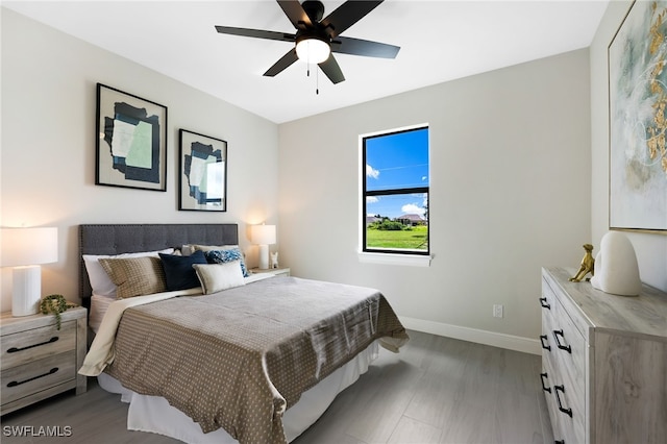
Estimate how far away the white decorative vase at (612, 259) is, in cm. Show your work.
Edges: (614, 230), (615, 295)
True size: about 28.3 cm
Size in the image = sqrt((615 - 614)^2 + (295 - 230)^2) = 65 px
Focal length: about 290 px
Distance from the camera = focal length * true size / size in the image = 290 * 28.3 / 65 = 126.3 cm
